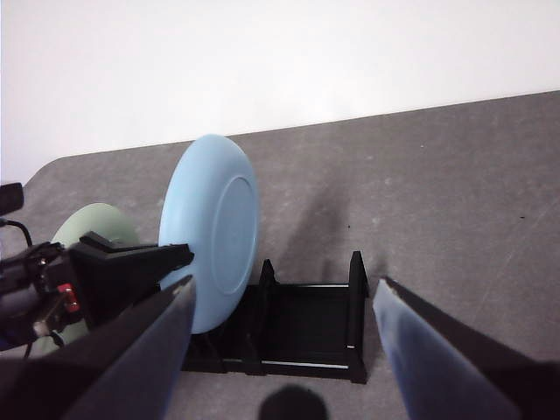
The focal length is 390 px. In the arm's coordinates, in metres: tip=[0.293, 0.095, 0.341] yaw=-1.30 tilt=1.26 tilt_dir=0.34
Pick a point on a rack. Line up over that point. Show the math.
Rack: pixel (306, 328)
Spot straight below the gripper: below the picture
Offset right in the picture ≈ -0.044 m
Offset up in the picture ≈ 0.192 m
Picture right, in the arm's axes = (cos(yaw), sin(yaw)) = (cos(-1.30), sin(-1.30)) = (0.267, -0.964)
Picture up, in the arm's axes = (-sin(yaw), cos(yaw)) = (0.964, 0.267)
Move = offset right · picture right + offset up · picture up = -0.044 · (0.267, -0.964) + 0.192 · (0.964, 0.267) = (0.173, 0.094) m
Target = tip + move = (0.293, 0.095) + (0.173, 0.094) = (0.466, 0.189) m
Distance to move = √(0.173² + 0.094²) = 0.197 m
Already lined up (within 0.02 m)? 0.197 ≥ 0.02, so no
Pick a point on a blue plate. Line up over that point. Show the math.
Blue plate: pixel (214, 232)
Spot straight below the gripper: below the picture
Offset right in the picture ≈ -0.098 m
Offset up in the picture ≈ 0.186 m
Picture right, in the arm's axes = (cos(yaw), sin(yaw)) = (cos(-1.30), sin(-1.30)) = (0.267, -0.964)
Picture up, in the arm's axes = (-sin(yaw), cos(yaw)) = (0.964, 0.267)
Move = offset right · picture right + offset up · picture up = -0.098 · (0.267, -0.964) + 0.186 · (0.964, 0.267) = (0.153, 0.144) m
Target = tip + move = (0.293, 0.095) + (0.153, 0.144) = (0.446, 0.239) m
Distance to move = √(0.153² + 0.144²) = 0.210 m
Already lined up (within 0.02 m)? 0.210 ≥ 0.02, so no
